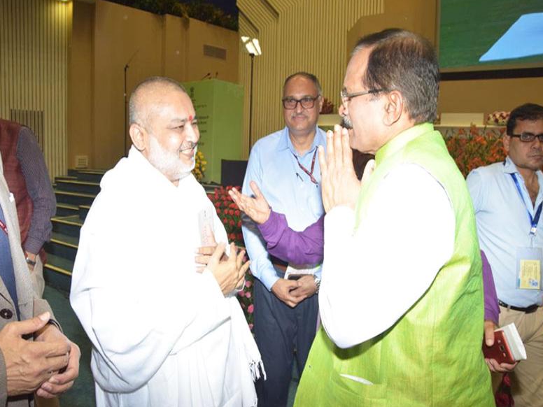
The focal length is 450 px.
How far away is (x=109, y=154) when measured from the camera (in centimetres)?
1152

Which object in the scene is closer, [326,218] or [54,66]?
[326,218]

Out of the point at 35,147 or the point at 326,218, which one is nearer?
the point at 326,218

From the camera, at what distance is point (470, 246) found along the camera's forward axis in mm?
1113

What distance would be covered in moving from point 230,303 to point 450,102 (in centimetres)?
887

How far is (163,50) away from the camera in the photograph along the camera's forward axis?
482 inches

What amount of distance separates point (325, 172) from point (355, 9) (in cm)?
1003

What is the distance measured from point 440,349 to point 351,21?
34.0ft

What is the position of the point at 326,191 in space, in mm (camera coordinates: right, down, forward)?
(160, -36, 1300)

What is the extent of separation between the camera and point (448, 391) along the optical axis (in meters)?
1.15

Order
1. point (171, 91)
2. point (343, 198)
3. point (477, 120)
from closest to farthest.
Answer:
point (343, 198) < point (171, 91) < point (477, 120)

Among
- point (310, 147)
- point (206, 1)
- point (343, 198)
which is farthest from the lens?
point (206, 1)

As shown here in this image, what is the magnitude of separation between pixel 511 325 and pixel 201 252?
117 cm

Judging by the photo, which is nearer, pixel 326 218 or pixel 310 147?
pixel 326 218

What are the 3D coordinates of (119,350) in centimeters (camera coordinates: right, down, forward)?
(-46, 44, 133)

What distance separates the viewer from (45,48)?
1027cm

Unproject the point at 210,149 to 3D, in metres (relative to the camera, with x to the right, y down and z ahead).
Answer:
(-1.21, -1.07, 8.82)

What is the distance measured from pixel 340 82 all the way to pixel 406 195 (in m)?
9.70

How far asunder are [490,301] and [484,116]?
7456 millimetres

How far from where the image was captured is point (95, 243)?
1419mm

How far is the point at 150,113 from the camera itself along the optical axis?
5.39 ft

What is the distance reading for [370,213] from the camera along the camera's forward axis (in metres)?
1.08

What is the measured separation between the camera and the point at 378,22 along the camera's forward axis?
7879 mm
